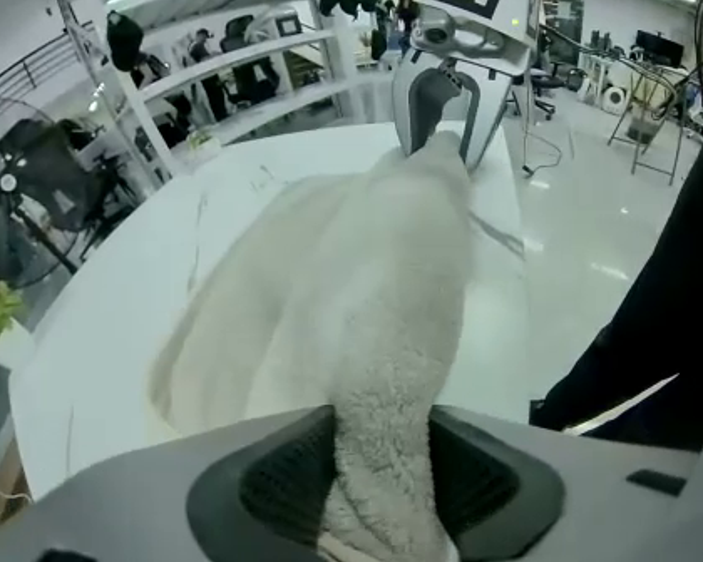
The distance between the lens and the surface at <499, 335> is 0.14 metres.
The distance between the lens and the surface at <282, 102> is 1.45 metres.
The distance between the lens and the surface at <186, 171> is 0.52 metres.
The distance between the lens and the surface at <221, 231> is 0.29 metres.
The distance between the lens and the surface at <446, 439> is 0.09 metres.
The distance between the lens and the surface at <536, 350> is 0.79 metres.
